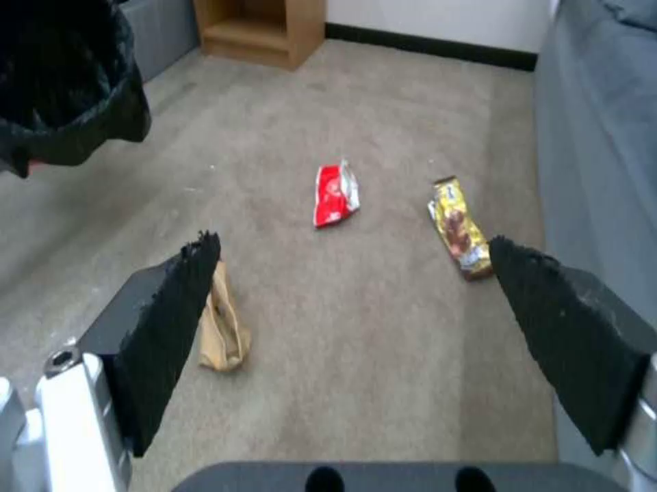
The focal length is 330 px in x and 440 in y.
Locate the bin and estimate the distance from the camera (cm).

column 61, row 82, 54.4 centimeters

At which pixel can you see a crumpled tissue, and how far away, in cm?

The camera can't see the crumpled tissue from here.

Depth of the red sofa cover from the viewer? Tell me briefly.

There isn't a red sofa cover in this view.

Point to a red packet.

column 335, row 194

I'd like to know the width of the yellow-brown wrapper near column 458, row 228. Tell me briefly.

Approximately 7.2 centimeters.

